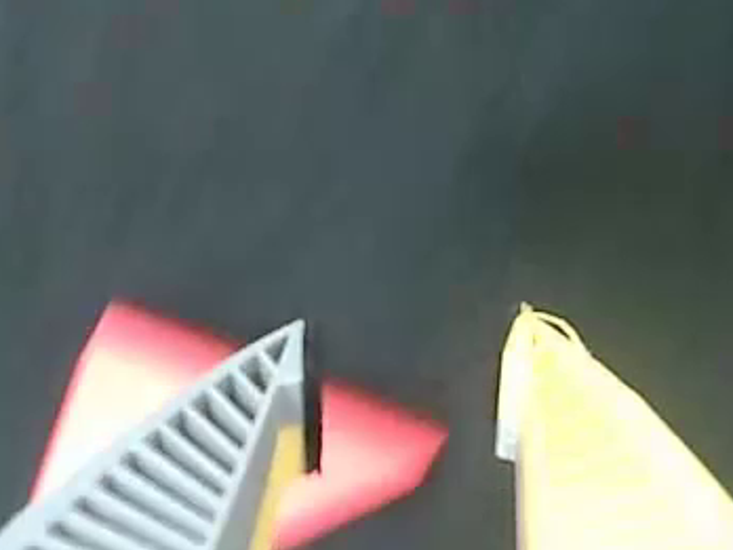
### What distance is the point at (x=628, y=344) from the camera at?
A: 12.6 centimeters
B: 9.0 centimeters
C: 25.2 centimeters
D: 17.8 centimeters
D: 17.8 centimeters

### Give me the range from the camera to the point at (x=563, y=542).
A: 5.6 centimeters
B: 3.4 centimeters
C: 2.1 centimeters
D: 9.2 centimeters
D: 9.2 centimeters

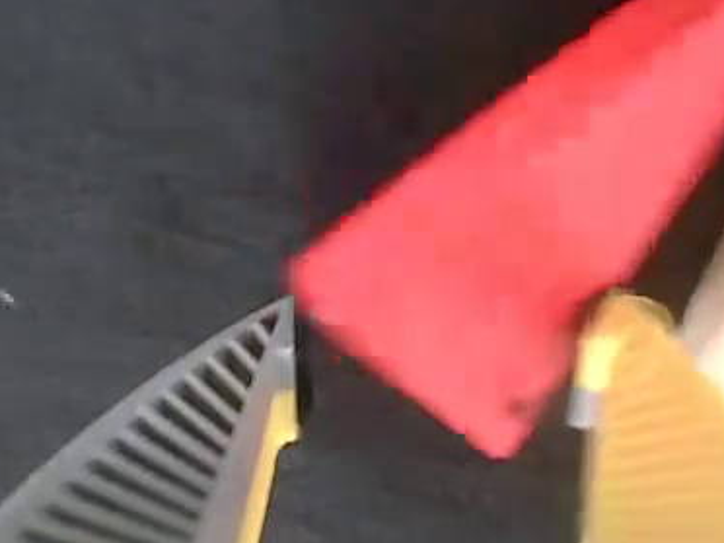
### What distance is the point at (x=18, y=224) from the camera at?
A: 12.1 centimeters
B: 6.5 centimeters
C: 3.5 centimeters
A: 12.1 centimeters

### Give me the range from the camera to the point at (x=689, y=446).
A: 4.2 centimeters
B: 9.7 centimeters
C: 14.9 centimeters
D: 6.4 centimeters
B: 9.7 centimeters

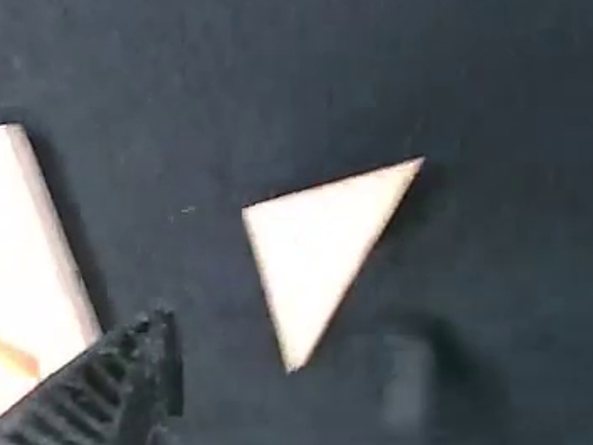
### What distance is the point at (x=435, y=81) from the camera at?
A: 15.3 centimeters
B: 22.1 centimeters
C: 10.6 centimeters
A: 15.3 centimeters

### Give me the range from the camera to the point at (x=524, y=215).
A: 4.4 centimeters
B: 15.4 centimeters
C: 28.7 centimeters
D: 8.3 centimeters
B: 15.4 centimeters

